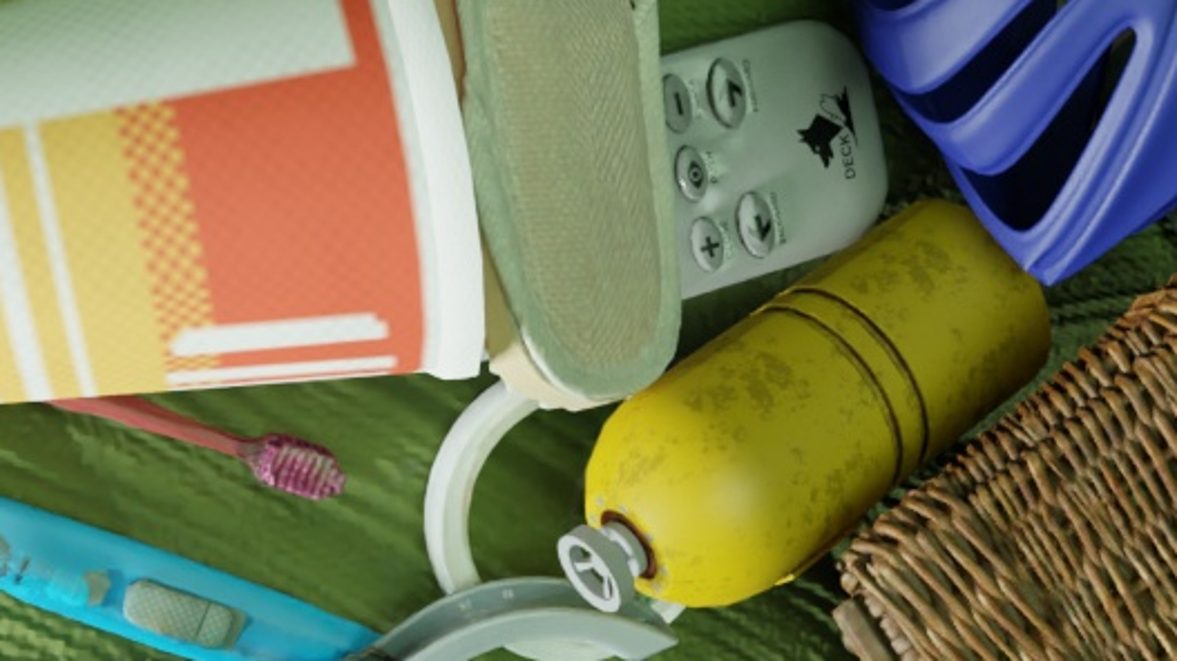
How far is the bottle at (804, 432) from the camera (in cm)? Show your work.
Opposite edges: (570, 587), (1024, 269)
Actual size ≈ 16.6 cm
Apparent size = √((1024 - 570)² + (587 - 269)²) = 554 px
Focal length ≈ 2050 px
Depth = focal length · actual size / apparent size = 2050 · 16.6 / 554 = 61.4 cm
